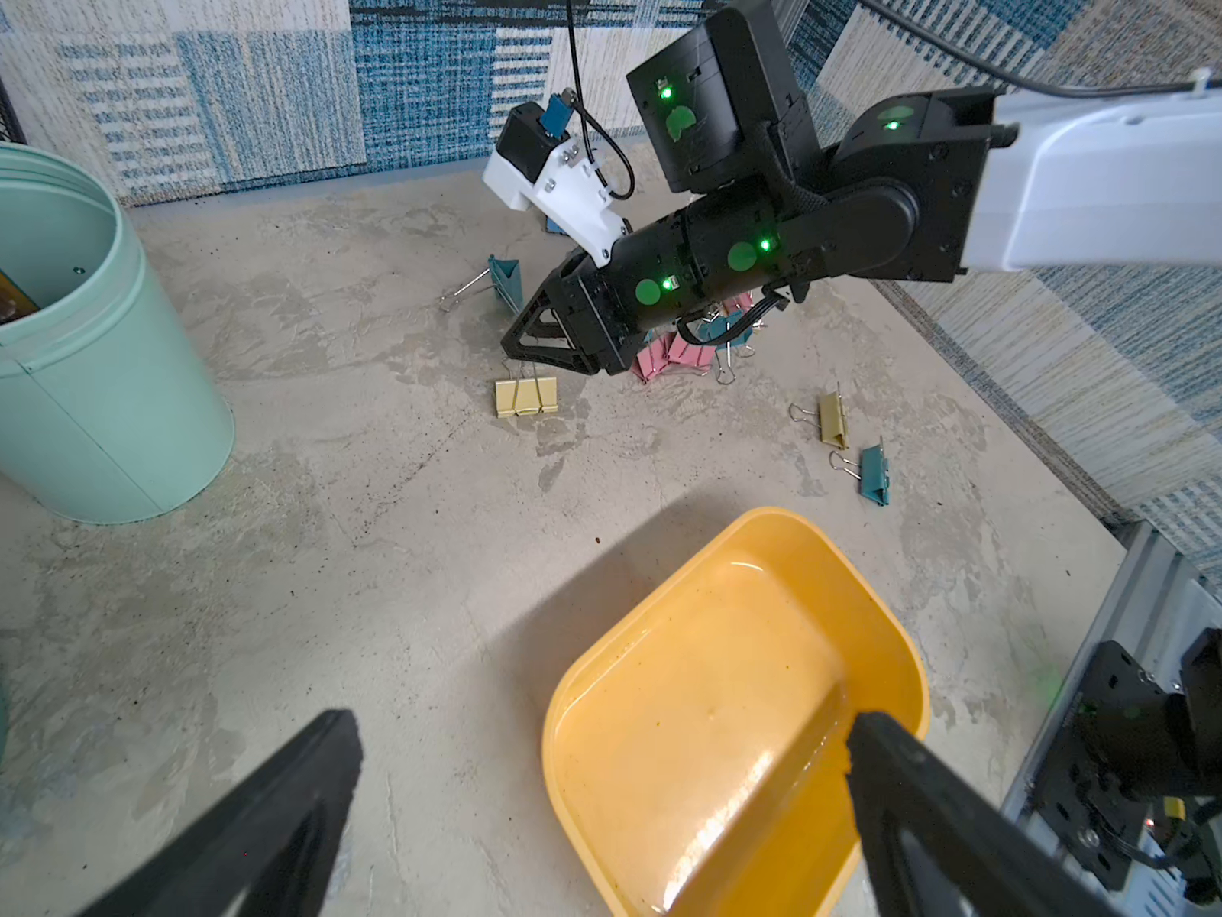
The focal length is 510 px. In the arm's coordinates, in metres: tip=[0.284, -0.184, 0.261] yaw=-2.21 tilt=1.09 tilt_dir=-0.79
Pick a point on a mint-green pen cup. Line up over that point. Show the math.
Mint-green pen cup: at (79, 396)
Spot straight below the gripper: (489, 791)
Gap right in the image ≈ -0.197 m
Gap up in the image ≈ 0.125 m
Image right, in the arm's axes = (cos(yaw), sin(yaw)) = (cos(-2.21), sin(-2.21)) = (-0.597, -0.803)
Image up, in the arm's axes = (-sin(yaw), cos(yaw)) = (0.803, -0.597)
Move = gap right × image right + gap up × image up = -0.197 × (-0.597, -0.803) + 0.125 × (0.803, -0.597) = (0.218, 0.084) m
Goal = tip + move = (0.284, -0.184) + (0.218, 0.084) = (0.502, -0.100) m
Distance to move = √(0.218² + 0.084²) = 0.234 m
Already lined up (within 0.02 m)? 0.234 ≥ 0.02, so no
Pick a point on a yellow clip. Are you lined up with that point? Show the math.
Yellow clip: at (522, 396)
Spot straight below the gripper: (489, 791)
Gap right in the image ≈ -0.007 m, ignoring height (the point only appears right of the landing spot because of the viewpoint)
Gap up in the image ≈ 0.254 m
Image right, in the arm's axes = (cos(yaw), sin(yaw)) = (cos(-2.21), sin(-2.21)) = (-0.597, -0.803)
Image up, in the arm's axes = (-sin(yaw), cos(yaw)) = (0.803, -0.597)
Move = gap right × image right + gap up × image up = -0.007 × (-0.597, -0.803) + 0.254 × (0.803, -0.597) = (0.208, -0.146) m
Goal = tip + move = (0.284, -0.184) + (0.208, -0.146) = (0.492, -0.330) m
Distance to move = √(0.208² + (-0.146)²) = 0.254 m
Lined up (within 0.02 m)? 0.254 ≥ 0.02, so no
